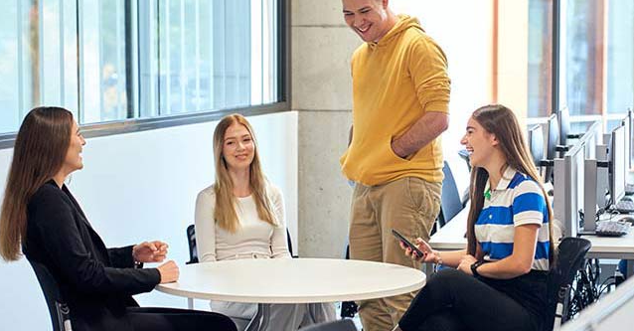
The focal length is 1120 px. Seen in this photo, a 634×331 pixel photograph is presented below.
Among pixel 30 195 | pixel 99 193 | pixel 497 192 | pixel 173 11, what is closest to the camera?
pixel 30 195

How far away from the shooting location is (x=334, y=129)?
7.33m

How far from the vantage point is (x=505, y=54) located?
27.0 ft

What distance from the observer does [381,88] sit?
4524 millimetres

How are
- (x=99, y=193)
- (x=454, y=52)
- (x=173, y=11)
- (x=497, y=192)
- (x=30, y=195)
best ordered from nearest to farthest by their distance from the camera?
1. (x=30, y=195)
2. (x=497, y=192)
3. (x=99, y=193)
4. (x=173, y=11)
5. (x=454, y=52)

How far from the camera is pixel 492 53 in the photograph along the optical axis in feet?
27.1

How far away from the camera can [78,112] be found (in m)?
4.71

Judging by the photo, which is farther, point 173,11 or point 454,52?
point 454,52

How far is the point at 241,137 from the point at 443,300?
1.08 m

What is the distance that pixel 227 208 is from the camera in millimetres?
4251

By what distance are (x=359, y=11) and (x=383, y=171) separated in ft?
2.11

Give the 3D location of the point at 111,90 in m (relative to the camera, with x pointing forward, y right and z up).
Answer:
(4.99, -0.91, 0.33)

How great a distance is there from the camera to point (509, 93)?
27.0 ft

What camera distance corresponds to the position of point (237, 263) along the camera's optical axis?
3985 millimetres

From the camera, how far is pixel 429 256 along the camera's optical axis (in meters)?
4.00

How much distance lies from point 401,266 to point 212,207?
0.80 metres

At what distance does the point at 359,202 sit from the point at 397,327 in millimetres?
669

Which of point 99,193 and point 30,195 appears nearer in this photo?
point 30,195

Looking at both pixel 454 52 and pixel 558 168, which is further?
pixel 454 52

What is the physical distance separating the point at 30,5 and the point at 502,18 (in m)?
4.65

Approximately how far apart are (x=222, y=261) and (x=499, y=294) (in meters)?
0.99

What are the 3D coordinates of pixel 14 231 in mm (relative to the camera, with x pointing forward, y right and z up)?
(3300, -887, -192)

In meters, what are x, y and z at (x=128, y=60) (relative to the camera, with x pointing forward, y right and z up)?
(5.14, -0.86, 0.48)
